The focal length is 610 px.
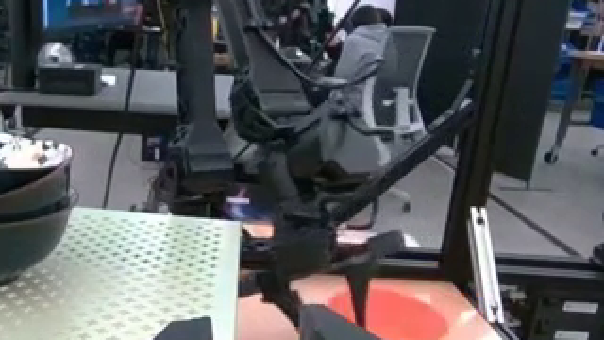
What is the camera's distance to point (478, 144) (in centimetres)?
82.1

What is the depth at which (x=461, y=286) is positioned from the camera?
85.5 cm

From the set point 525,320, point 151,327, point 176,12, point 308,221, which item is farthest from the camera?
point 525,320

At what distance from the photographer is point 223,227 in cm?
50.9

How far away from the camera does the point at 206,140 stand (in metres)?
0.749

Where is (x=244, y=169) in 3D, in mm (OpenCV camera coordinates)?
(-61, 0, 633)

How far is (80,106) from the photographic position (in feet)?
3.745

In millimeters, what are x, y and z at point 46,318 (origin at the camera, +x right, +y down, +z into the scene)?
(-146, 85, 326)

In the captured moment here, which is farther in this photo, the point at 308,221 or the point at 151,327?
the point at 308,221

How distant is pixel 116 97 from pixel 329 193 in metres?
0.739

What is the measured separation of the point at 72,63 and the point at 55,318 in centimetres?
97.1

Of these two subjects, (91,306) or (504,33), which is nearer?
(91,306)

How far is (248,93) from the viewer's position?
0.639 m

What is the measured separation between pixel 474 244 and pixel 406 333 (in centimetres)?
18.0

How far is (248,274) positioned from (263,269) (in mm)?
18

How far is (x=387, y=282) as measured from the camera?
0.849 meters

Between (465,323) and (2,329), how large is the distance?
1.879 ft

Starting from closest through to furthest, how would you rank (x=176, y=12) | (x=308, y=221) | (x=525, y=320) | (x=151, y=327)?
(x=151, y=327) → (x=308, y=221) → (x=176, y=12) → (x=525, y=320)

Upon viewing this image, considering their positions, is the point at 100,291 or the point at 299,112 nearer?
the point at 100,291

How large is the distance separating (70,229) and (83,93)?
786 millimetres

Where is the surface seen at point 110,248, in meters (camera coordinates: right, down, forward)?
(-0.144, 0.059, 0.440)

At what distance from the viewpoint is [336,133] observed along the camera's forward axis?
1.919ft

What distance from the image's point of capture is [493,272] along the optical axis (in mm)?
805
